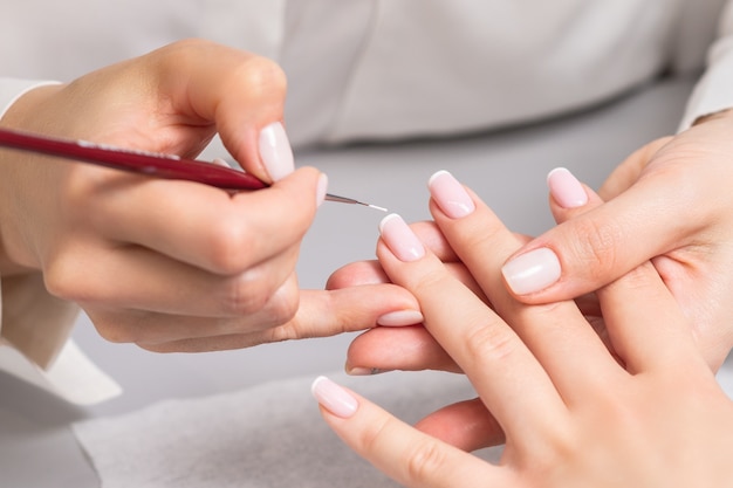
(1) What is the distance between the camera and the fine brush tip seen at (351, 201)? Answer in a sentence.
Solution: The distance between the lens and the fine brush tip seen at (351, 201) is 14.3 in.
